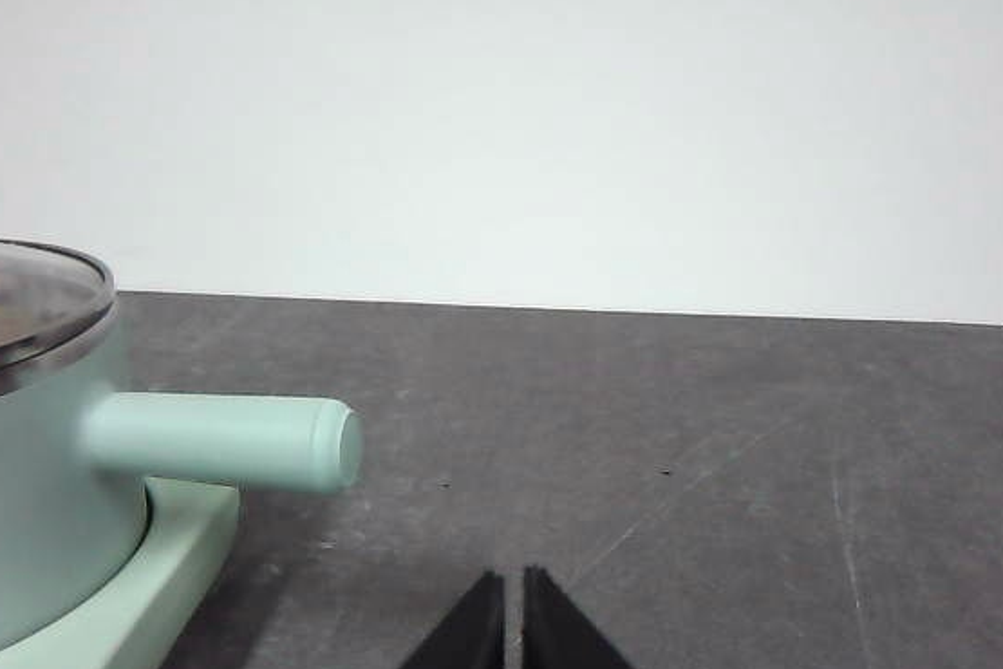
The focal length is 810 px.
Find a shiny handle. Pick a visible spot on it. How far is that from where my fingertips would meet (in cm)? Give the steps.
Where the fingertips would meet: at (516, 597), depth ≈ 12.3 cm
Shiny handle: at (288, 442), depth ≈ 24.9 cm
Ahead = object depth - fingertip depth = 24.9 - 12.3 = 12.6 cm
Right of the fingertips ≈ -6.8 cm
Down from the fingertips ≈ -1.7 cm
Straight-line distance = sqrt(ahead^2 + right^2 + down^2) = sqrt(12.6^2 + (-6.8)^2 + (-1.7)^2) = 14.4 cm
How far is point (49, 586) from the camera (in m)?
0.258
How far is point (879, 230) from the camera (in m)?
0.694
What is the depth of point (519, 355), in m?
0.631
